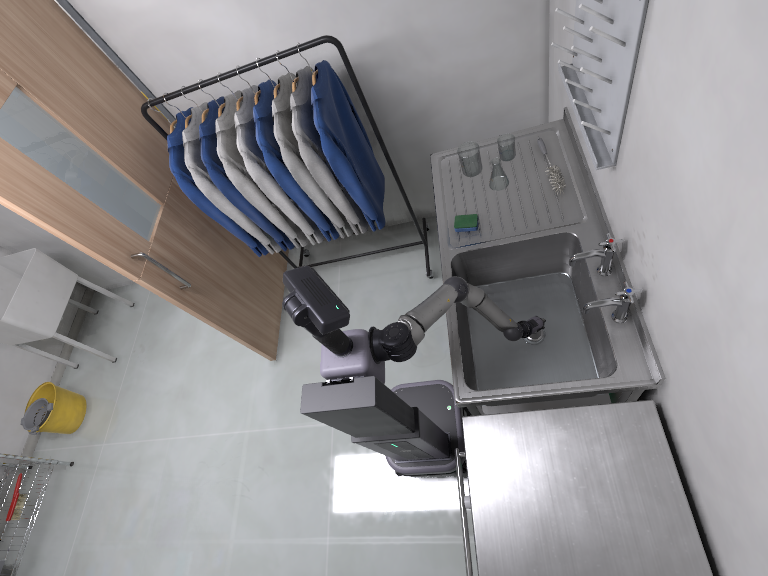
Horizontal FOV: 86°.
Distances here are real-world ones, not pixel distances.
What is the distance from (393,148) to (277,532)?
2263 mm

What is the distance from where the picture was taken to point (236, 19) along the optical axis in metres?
1.789

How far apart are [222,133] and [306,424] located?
1.689m

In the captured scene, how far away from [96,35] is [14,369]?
2.648m

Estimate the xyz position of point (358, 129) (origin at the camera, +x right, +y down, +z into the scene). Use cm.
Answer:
(-12.7, -78.8, 205.4)

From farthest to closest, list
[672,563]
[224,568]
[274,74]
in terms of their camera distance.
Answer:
[224,568], [274,74], [672,563]

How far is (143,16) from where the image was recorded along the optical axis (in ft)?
5.813

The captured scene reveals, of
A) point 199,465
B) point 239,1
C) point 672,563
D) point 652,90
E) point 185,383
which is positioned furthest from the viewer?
point 185,383

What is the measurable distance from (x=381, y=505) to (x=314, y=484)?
41.6cm

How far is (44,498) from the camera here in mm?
2907

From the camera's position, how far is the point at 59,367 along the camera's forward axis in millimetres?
3426

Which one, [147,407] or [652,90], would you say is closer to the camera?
[652,90]

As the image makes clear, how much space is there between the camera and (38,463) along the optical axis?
2.901 metres

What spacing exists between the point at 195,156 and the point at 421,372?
1633 mm

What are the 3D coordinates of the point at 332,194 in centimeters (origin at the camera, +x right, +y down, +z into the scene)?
(-24.4, -44.4, 196.1)

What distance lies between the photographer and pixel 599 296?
1414 millimetres

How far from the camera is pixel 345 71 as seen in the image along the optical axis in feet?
6.570

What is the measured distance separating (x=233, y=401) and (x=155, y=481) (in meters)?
0.689

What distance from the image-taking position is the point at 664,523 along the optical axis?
1121mm

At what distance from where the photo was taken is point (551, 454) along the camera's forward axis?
50.55 inches

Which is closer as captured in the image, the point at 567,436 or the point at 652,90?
the point at 652,90

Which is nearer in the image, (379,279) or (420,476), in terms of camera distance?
(420,476)

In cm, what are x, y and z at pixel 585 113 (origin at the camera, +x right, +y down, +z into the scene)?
(68.1, -59.0, 139.6)
